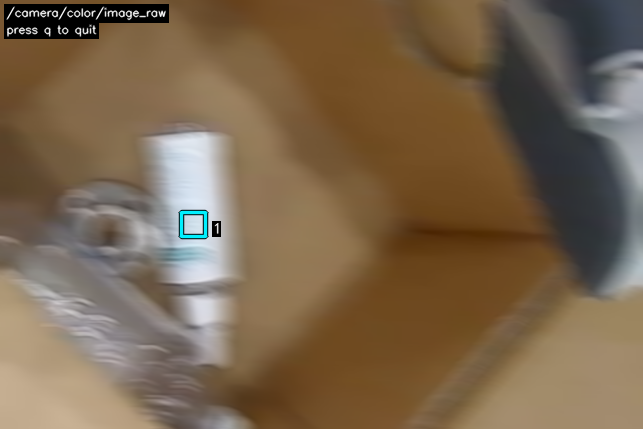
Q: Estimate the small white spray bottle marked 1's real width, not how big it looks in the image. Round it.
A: approximately 4 centimetres
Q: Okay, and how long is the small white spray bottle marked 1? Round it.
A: approximately 14 centimetres
